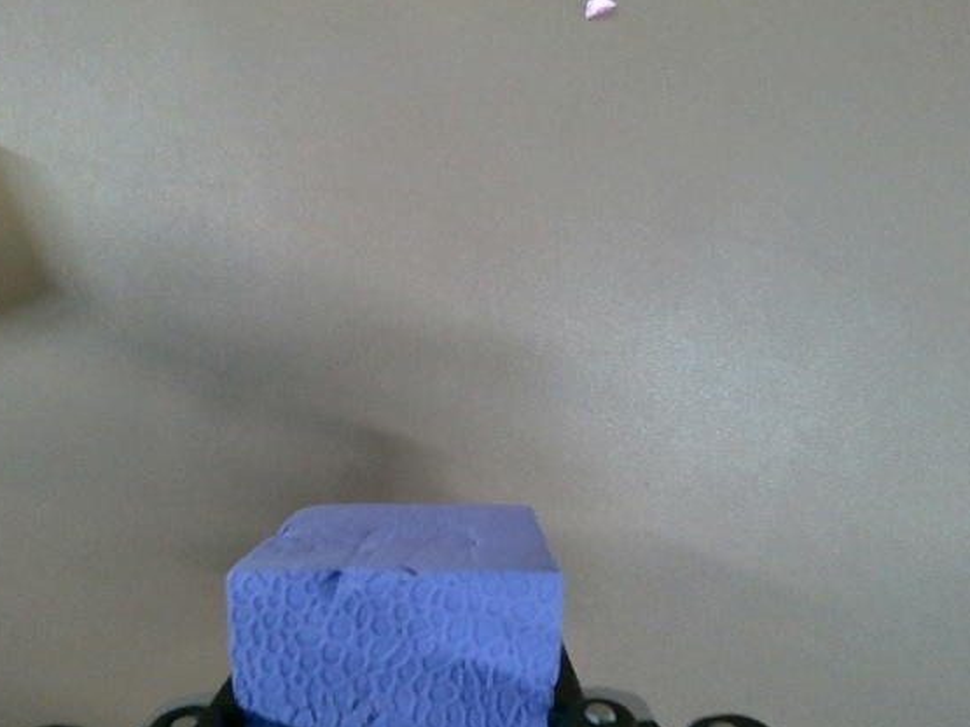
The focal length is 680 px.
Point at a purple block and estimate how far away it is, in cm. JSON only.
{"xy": [394, 630], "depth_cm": 11.0}
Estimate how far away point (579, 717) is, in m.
0.113
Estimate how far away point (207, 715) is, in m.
0.114
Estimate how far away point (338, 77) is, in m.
0.252
